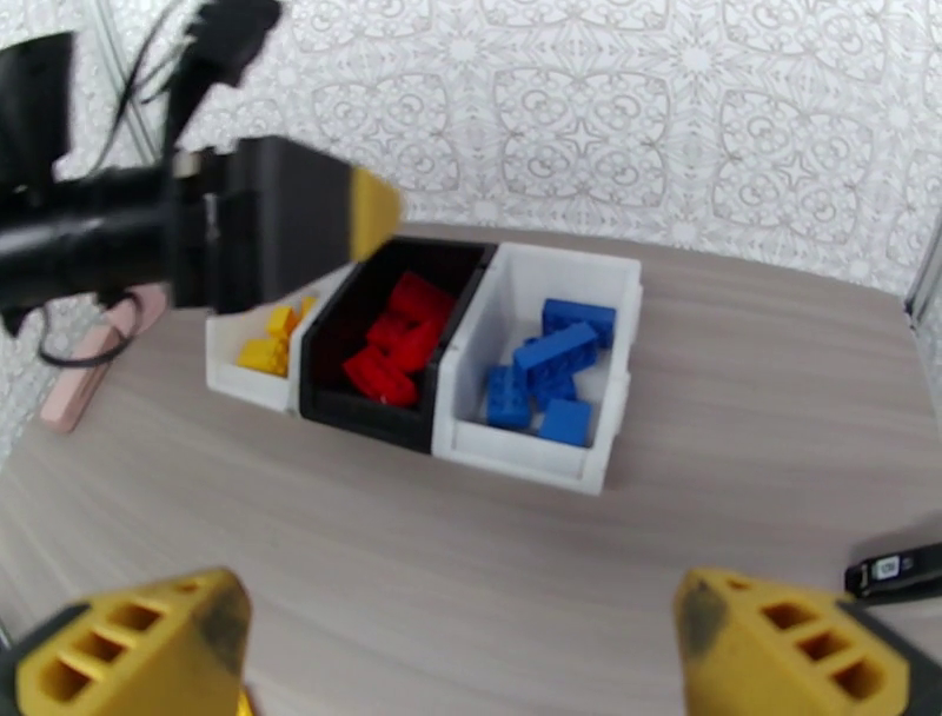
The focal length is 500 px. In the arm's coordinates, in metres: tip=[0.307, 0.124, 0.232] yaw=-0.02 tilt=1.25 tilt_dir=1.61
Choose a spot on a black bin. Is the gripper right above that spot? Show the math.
Black bin: at (449, 264)
Going straight down, the gripper lands at: (531, 691)
Offset right in the picture ≈ -0.043 m
Offset up in the picture ≈ 0.338 m
Picture right, in the arm's axes = (cos(yaw), sin(yaw)) = (cos(-0.02), sin(-0.02)) = (1.000, -0.020)
Picture up, in the arm's axes = (-sin(yaw), cos(yaw)) = (0.020, 1.000)
Move = offset right × picture right + offset up × picture up = -0.043 × (1.000, -0.020) + 0.338 × (0.020, 1.000) = (-0.036, 0.339) m
Target = tip + move = (0.307, 0.124) + (-0.036, 0.339) = (0.271, 0.463) m
Distance to move = √((-0.036)² + 0.339²) = 0.341 m
Lined up (within 0.02 m)? 0.341 ≥ 0.02, so no
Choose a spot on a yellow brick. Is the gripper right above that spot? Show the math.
Yellow brick: at (279, 326)
Going straight down, the gripper lands at: (531, 691)
Offset right in the picture ≈ -0.216 m
Offset up in the picture ≈ 0.316 m
Picture right, in the arm's axes = (cos(yaw), sin(yaw)) = (cos(-0.02), sin(-0.02)) = (1.000, -0.020)
Picture up, in the arm's axes = (-sin(yaw), cos(yaw)) = (0.020, 1.000)
Move = offset right × picture right + offset up × picture up = -0.216 × (1.000, -0.020) + 0.316 × (0.020, 1.000) = (-0.210, 0.320) m
Target = tip + move = (0.307, 0.124) + (-0.210, 0.320) = (0.097, 0.444) m
Distance to move = √((-0.210)² + 0.320²) = 0.383 m
Lined up (within 0.02 m)? 0.383 ≥ 0.02, so no
